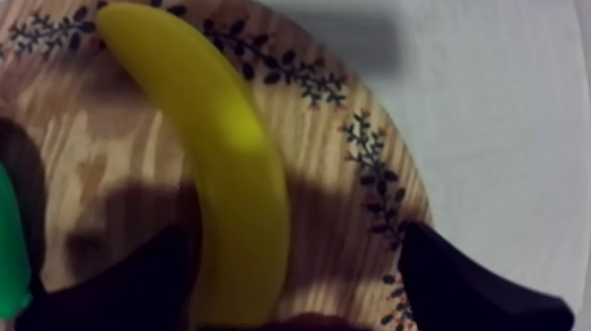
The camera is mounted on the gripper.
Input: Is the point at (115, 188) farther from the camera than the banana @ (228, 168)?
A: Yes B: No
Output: A
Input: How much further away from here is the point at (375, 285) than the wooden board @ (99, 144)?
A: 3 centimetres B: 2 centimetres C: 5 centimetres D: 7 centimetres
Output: A
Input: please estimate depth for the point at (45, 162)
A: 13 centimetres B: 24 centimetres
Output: A
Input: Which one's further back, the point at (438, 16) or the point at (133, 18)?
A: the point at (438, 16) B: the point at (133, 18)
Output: A
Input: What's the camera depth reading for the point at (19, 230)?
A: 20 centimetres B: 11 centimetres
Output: B
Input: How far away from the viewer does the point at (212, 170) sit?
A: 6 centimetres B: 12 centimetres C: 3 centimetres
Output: B
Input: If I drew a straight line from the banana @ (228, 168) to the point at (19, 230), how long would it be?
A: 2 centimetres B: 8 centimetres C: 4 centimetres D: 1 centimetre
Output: B
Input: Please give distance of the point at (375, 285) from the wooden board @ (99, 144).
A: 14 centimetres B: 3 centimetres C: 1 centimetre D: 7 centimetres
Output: A
